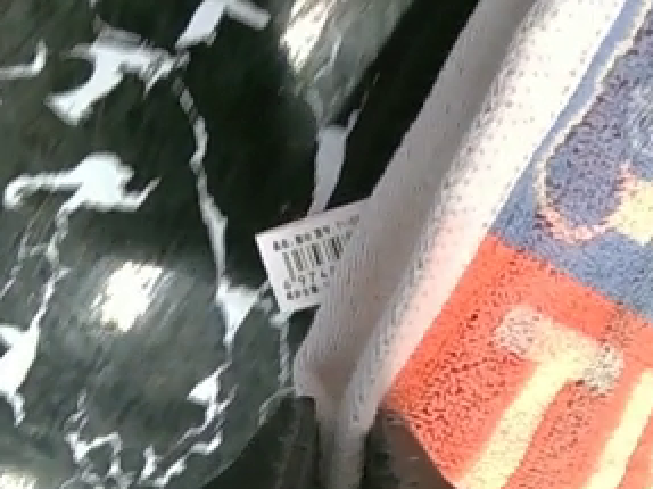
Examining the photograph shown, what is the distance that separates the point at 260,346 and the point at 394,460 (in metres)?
0.063

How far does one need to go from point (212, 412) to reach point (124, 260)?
0.039 meters

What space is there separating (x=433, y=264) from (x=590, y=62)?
0.039 meters

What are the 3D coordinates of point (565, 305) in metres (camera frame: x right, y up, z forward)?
(0.042, -0.011, 0.153)

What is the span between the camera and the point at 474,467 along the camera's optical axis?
15.8 centimetres

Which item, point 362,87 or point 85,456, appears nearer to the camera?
point 362,87

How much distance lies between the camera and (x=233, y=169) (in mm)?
154

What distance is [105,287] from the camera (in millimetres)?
160

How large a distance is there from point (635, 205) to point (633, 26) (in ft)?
0.098

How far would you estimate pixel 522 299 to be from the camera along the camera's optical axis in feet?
0.490

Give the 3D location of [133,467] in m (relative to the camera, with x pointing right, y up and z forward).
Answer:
(-0.040, -0.046, 0.180)

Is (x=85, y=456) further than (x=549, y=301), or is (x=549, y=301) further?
(x=85, y=456)

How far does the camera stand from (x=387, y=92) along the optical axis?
0.153 m

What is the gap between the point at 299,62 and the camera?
0.147 meters

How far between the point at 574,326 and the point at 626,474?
40mm

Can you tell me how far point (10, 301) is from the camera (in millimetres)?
158

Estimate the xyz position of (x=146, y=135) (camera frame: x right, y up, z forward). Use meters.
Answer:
(-0.029, 0.018, 0.148)

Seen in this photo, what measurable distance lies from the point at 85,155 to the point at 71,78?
13 millimetres

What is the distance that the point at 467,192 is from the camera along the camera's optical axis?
0.448 feet

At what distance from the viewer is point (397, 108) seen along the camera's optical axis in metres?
0.154

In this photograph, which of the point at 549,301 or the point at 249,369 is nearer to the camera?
the point at 549,301
